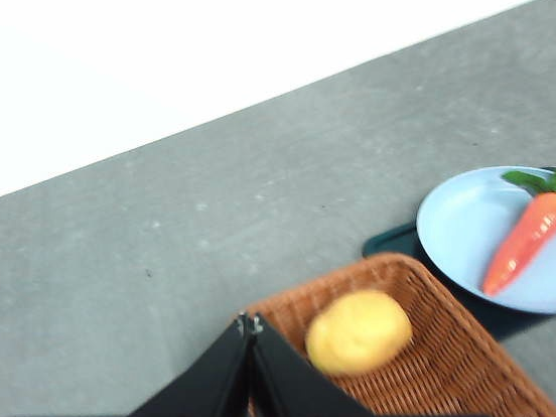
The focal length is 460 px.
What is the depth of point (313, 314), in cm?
43.9
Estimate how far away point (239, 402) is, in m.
0.107
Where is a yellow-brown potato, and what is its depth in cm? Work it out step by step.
Position in the image: (364, 330)
Edge pixels: (339, 298), (373, 367)
Size in the image = sqrt((373 - 339)**2 + (367 - 298)**2) = 77 px
Real size ~ 6.4 cm
Distance = focal length * real size / size in the image = 460 * 6.4 / 77 = 38.2 cm
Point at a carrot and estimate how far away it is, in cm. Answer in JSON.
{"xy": [542, 218], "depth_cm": 46.1}
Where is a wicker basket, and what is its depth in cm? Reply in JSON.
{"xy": [453, 371], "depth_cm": 38.7}
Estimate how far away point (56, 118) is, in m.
0.680
